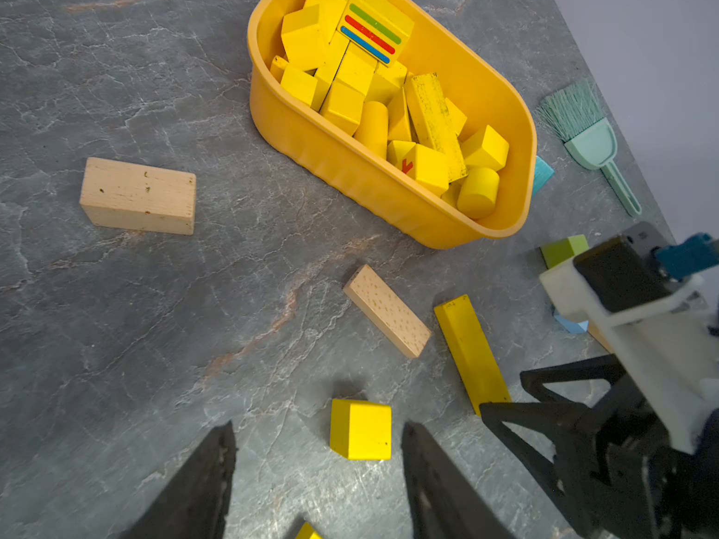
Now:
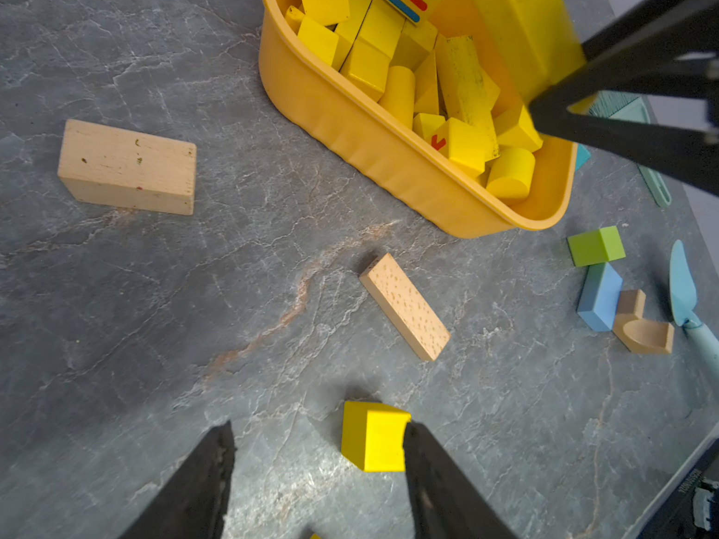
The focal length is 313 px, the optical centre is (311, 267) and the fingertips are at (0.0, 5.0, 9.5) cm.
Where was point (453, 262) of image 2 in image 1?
[431, 271]
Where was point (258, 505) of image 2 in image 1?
[253, 494]
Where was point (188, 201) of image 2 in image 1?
[189, 222]
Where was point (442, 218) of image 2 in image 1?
[417, 232]
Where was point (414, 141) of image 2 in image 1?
[384, 166]
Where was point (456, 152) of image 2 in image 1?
[422, 173]
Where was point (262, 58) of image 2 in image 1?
[252, 99]
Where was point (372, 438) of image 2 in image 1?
[355, 429]
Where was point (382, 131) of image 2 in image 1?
[356, 158]
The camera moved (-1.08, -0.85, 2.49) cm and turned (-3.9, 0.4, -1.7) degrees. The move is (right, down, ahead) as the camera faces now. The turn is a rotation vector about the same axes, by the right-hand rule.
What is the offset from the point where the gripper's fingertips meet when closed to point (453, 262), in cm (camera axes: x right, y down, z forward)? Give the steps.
In image 1: (431, 271)
Lens distortion: small
With the camera's turn undone = (431, 271) rotated by (3.9, -0.4, 1.7) degrees = (429, 253)
Parallax in x = 429 - 453 = -24 px
Pixels from centre = 429 - 311 = 118 px
Depth = (focal length * move right - pixels from centre * move ahead) / parallax = (313 * (-1.08) - 118 * 2.49) / (-24) = (-338.04 - 293.82) / (-24) = -631.86 / (-24) = 26.3 cm
Right of the camera = (x - centre x) * depth / focal length = (453 - 311) * 26.3 / 313 = 11.9 cm
Down from the camera = (y - centre y) * depth / focal length = (262 - 267) * 26.3 / 313 = -0.4 cm
From the fingertips = (right, down, depth) - fingertips = (11.9, -0.4, 26.3) - (0.0, 5.0, 9.5) = (11.9, -5.4, 16.8) cm
Is that point where the fingertips would close? no
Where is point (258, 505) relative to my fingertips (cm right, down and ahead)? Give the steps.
In image 1: (253, 494)
Lens distortion: small
With the camera's turn undone = (253, 494) rotated by (3.9, -0.4, 1.7) degrees = (247, 462)
Parallax in y = 462 - 505 = -43 px
Pixels from centre = 462 - 267 = 195 px
Depth = (focal length * move down - pixels from centre * move ahead) / parallax = (313 * (-0.85) - 195 * 2.49) / (-43) = (-266.05 - 485.55) / (-43) = -751.6 / (-43) = 17.5 cm
Right of the camera ~ -3.0 cm
Down from the camera ~ 12.5 cm
From the fingertips = (right, down, depth) - fingertips = (-3.0, 12.5, 17.5) - (0.0, 5.0, 9.5) = (-3.0, 7.5, 8.0) cm
Is that point where the fingertips would close? no
